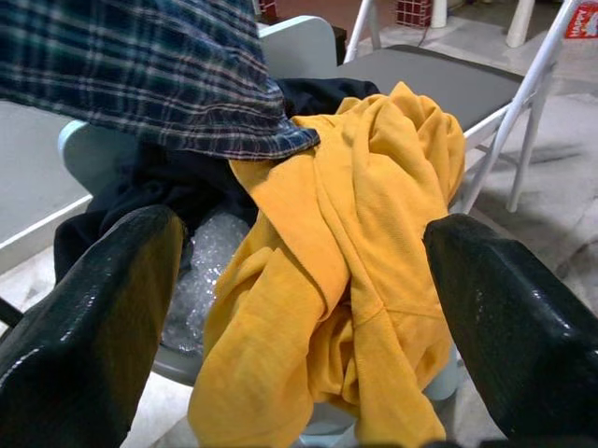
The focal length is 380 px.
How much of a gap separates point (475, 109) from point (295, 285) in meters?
0.619

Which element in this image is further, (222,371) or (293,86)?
(293,86)

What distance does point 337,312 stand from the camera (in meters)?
0.225

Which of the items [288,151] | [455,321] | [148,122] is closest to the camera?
[455,321]

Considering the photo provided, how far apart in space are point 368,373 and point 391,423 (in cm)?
2.7

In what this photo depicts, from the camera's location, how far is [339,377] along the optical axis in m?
0.218

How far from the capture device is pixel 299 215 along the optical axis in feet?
0.788

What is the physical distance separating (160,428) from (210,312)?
0.741 metres

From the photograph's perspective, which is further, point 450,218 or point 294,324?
point 294,324

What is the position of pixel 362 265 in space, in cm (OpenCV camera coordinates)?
(3.7, 2.7, 22.1)

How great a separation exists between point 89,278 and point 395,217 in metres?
0.198

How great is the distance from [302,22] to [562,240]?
2.893ft

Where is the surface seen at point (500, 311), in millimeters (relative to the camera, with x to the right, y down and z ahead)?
(37, 17, 69)

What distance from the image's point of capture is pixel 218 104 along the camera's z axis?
0.715 ft

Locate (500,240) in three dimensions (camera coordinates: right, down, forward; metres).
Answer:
(0.041, 0.004, 0.078)

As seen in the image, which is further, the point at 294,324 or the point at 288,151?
the point at 288,151

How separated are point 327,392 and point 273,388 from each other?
4.3 centimetres

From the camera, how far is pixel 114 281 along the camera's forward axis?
0.217 feet

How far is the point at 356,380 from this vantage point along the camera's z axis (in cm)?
21.6

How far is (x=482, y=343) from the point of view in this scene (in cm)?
7.6

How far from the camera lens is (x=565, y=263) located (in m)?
0.930

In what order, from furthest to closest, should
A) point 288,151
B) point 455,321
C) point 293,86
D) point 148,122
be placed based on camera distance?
point 293,86 > point 288,151 > point 148,122 > point 455,321

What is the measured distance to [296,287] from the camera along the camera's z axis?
0.214 metres
